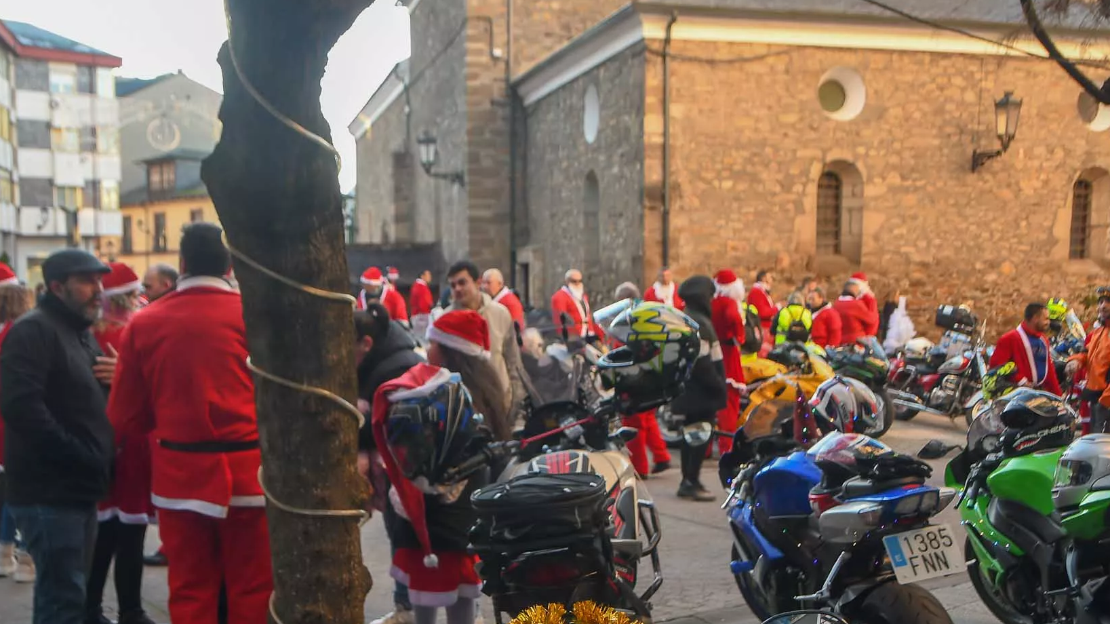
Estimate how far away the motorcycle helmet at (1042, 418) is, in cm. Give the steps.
Endpoints: (999, 419), (1076, 419)
Actual span: about 33.6 cm
Span in the image = 1076 - 999 = 77 px
Focal length: about 1170 px
Depth = focal length * actual span / span in the image = 1170 * 33.6 / 77 = 510.5 cm
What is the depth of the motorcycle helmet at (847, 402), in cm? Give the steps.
Endpoints: (809, 405), (883, 405)
Actual span: about 35.6 cm
Span in the image = 883 - 809 = 74 px
Depth = focal length * actual span / span in the image = 1170 * 35.6 / 74 = 562.9 cm
